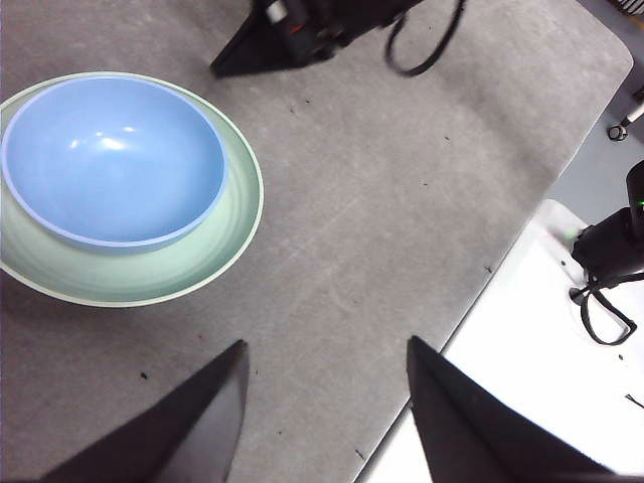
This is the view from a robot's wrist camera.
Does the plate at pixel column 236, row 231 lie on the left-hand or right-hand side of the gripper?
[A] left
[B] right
[A] left
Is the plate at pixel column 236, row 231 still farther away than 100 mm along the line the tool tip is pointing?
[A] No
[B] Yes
[B] Yes
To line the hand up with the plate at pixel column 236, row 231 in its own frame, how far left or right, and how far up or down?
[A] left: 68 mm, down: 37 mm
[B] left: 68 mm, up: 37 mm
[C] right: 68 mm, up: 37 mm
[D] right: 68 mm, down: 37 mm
[A] left: 68 mm, down: 37 mm
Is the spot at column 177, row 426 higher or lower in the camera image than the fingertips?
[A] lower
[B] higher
[A] lower
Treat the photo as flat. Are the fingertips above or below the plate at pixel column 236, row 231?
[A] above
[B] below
[B] below
